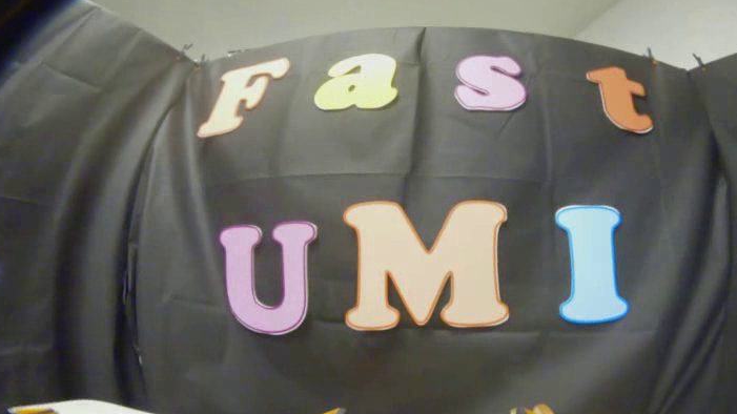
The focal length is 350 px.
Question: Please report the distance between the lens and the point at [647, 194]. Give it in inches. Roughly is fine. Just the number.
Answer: 26

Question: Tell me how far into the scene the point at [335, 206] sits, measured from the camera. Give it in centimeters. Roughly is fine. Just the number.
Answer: 81

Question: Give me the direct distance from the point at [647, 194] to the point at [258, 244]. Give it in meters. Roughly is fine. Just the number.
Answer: 1.01

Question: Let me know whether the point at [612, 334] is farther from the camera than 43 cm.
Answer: Yes

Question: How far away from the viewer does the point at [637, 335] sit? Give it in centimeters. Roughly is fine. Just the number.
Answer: 53

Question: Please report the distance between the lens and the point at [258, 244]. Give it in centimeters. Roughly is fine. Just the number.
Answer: 81

